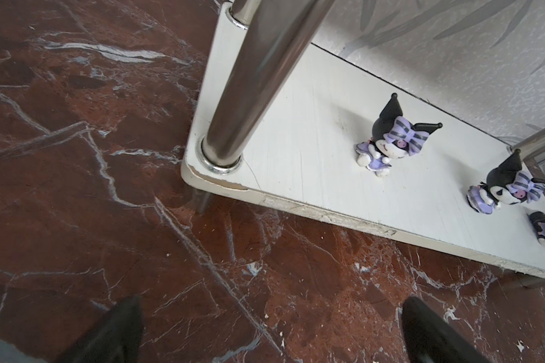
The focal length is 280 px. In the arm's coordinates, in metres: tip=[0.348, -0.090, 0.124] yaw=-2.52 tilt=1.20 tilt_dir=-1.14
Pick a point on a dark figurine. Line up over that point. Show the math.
Dark figurine: at (399, 138)
Where the gripper would land: (189, 356)
Error right in the picture ≈ 0.109 m
Error up in the picture ≈ 0.123 m
Picture right, in the arm's axes = (cos(yaw), sin(yaw)) = (cos(-2.52), sin(-2.52)) = (-0.813, -0.582)
Picture up, in the arm's axes = (-sin(yaw), cos(yaw)) = (0.582, -0.813)
Move = error right * picture right + error up * picture up = 0.109 * (-0.813, -0.582) + 0.123 * (0.582, -0.813) = (-0.017, -0.163) m
New position = tip + move = (0.348, -0.090) + (-0.017, -0.163) = (0.331, -0.253) m
Distance to move = sqrt((-0.017)^2 + (-0.163)^2) = 0.164 m
Lined up before moving (within 0.02 m)? 0.164 >= 0.02, so no
